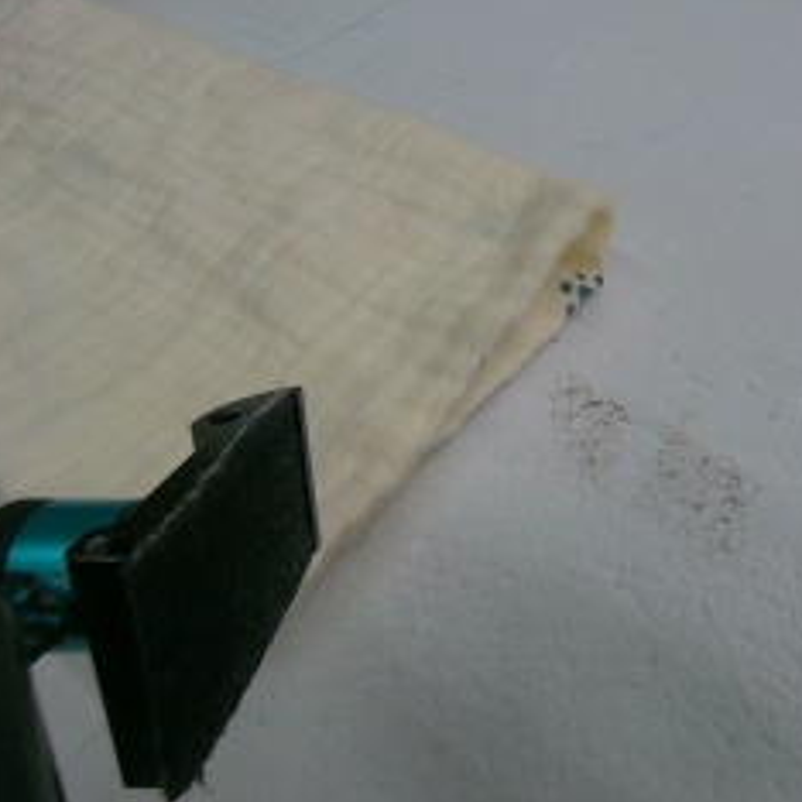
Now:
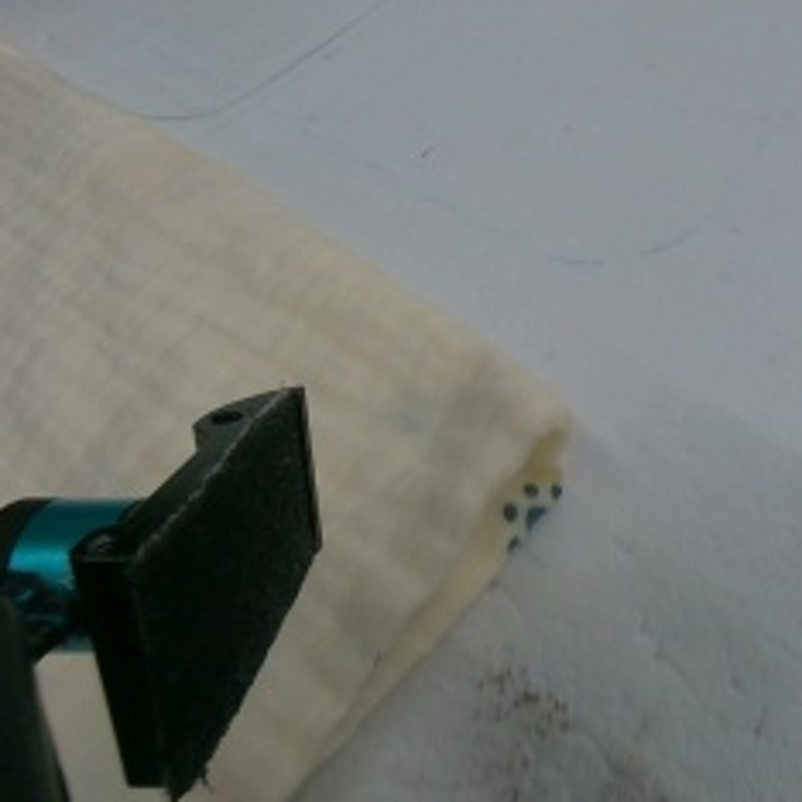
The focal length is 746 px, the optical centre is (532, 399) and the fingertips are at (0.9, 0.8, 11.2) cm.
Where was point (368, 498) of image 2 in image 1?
[460, 271]
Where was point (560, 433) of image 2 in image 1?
[606, 217]
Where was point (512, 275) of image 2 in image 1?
[543, 154]
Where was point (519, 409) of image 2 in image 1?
[578, 193]
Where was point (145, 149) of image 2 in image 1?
[251, 69]
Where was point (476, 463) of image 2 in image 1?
[544, 235]
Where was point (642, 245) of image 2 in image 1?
[642, 134]
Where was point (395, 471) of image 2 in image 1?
[480, 255]
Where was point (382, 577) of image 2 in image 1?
[471, 330]
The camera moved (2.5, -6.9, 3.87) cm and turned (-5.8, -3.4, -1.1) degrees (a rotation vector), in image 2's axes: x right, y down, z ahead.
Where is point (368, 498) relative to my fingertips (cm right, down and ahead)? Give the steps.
In image 1: (460, 271)
Lens distortion: small
With the camera's turn undone = (460, 271) rotated by (5.8, 3.4, 1.1) degrees = (507, 191)
Parallax in y = 191 - 498 = -307 px
Pixels from centre = 191 - 399 = -208 px
Depth = (focal length * move down - pixels from centre * move ahead) / parallax = (746 * (-6.9) - (-208) * 3.87) / (-307) = (-5147.4 - (-804.96)) / (-307) = -4342.44 / (-307) = 14.1 cm
Right of the camera = (x - centre x) * depth / focal length = (368 - 532) * 14.1 / 746 = -3.1 cm
Down from the camera = (y - centre y) * depth / focal length = (498 - 399) * 14.1 / 746 = 1.9 cm
Offset = (right, down, depth) - fingertips = (-3.1, 1.9, 14.1) - (0.9, 0.8, 11.2) = (-4.0, 1.1, 2.9) cm
Between the fingers? no
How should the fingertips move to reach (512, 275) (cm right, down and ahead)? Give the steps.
In image 1: (543, 154)
Lens distortion: small
With the camera's turn undone = (543, 154) rotated by (5.8, 3.4, 1.1) degrees = (594, 67)
Parallax in y = 67 - 275 = -208 px
Pixels from centre = 67 - 399 = -332 px
Depth = (focal length * move down - pixels from centre * move ahead) / parallax = (746 * (-6.9) - (-332) * 3.87) / (-208) = (-5147.4 - (-1284.84)) / (-208) = -3862.56 / (-208) = 18.6 cm
Right of the camera = (x - centre x) * depth / focal length = (512 - 532) * 18.6 / 746 = -0.5 cm
Down from the camera = (y - centre y) * depth / focal length = (275 - 399) * 18.6 / 746 = -3.1 cm
Offset = (right, down, depth) - fingertips = (-0.5, -3.1, 18.6) - (0.9, 0.8, 11.2) = (-1.4, -3.9, 7.4) cm
Between the fingers? no
